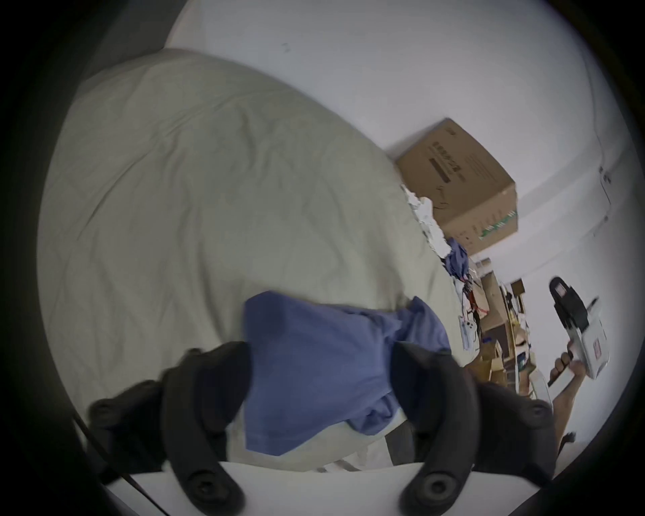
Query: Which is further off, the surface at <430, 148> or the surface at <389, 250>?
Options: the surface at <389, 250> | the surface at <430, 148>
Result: the surface at <430, 148>
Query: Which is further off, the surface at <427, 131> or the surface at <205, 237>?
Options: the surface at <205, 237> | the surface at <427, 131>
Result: the surface at <427, 131>
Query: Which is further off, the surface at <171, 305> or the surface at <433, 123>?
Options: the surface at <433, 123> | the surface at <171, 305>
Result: the surface at <433, 123>
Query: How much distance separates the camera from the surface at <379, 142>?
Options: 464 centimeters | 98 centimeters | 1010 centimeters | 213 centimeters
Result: 98 centimeters
